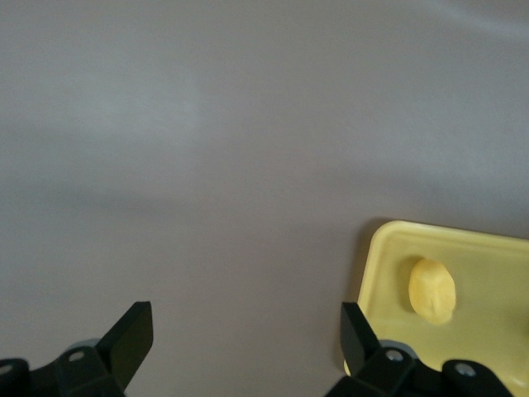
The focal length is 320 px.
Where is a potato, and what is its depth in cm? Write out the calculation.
Position in the image: (432, 287)
Edge pixels: (432, 260), (432, 322)
Span in the image = 322 − 260 = 62 px
Physical span ≈ 8.6 cm
Distance from the camera = focal length × physical span ÷ span in the image = 320 × 8.6 ÷ 62 = 44.4 cm
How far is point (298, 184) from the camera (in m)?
0.460
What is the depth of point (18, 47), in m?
0.451
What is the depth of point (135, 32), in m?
0.438
